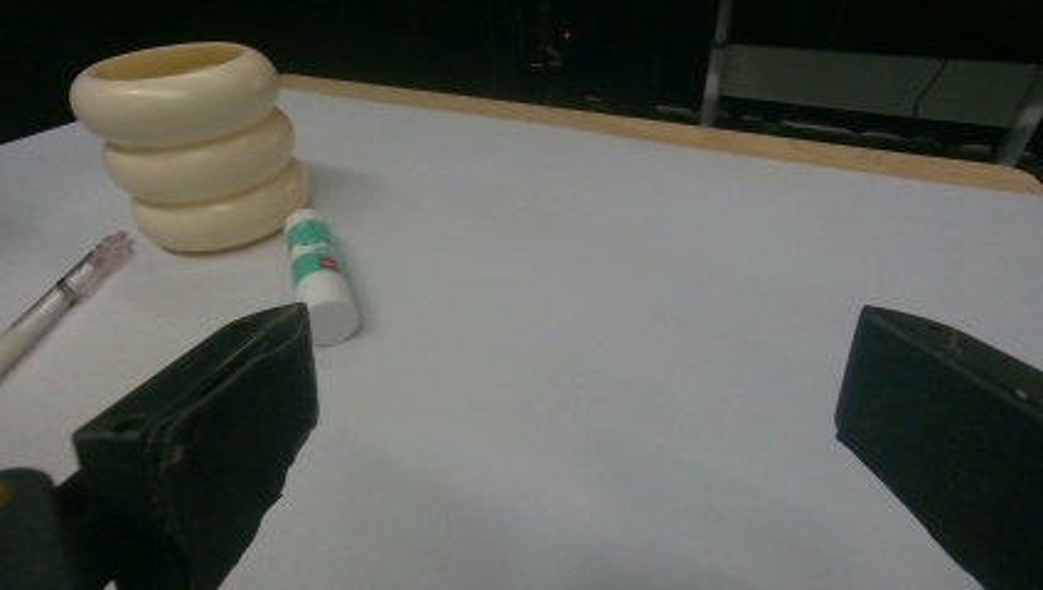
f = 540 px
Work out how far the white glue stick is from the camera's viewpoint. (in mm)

252

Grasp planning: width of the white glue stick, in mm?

23

